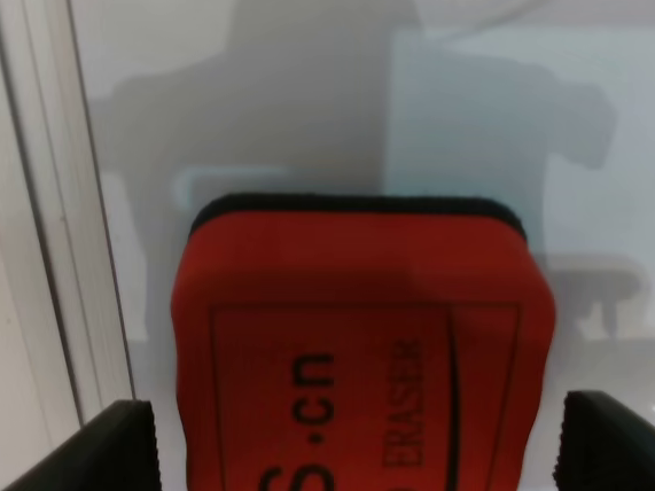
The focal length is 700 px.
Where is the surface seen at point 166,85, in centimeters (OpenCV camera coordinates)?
(-2.5, -2.5, 10.9)

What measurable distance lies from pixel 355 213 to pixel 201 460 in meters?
0.049

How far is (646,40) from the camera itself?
110 mm

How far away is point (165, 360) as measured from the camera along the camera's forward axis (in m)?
0.135

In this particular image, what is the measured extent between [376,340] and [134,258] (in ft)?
0.151

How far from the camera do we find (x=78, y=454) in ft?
0.330

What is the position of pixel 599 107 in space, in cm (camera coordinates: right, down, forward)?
(4.5, -2.3, 11.5)

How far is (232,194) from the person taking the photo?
0.391 ft

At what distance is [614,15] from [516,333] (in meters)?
0.051

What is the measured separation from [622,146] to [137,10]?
0.082 metres

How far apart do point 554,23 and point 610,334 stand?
0.063 metres

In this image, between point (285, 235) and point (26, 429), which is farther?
point (26, 429)

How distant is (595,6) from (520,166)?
1.08 inches

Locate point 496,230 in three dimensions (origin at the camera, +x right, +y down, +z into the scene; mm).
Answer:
(28, -3, 118)

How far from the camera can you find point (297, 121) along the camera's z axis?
0.114 meters

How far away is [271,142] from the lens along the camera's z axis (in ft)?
0.378

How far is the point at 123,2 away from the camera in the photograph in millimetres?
103

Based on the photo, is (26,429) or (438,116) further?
(26,429)

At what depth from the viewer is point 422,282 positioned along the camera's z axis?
108 mm

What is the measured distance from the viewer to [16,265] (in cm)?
12.6
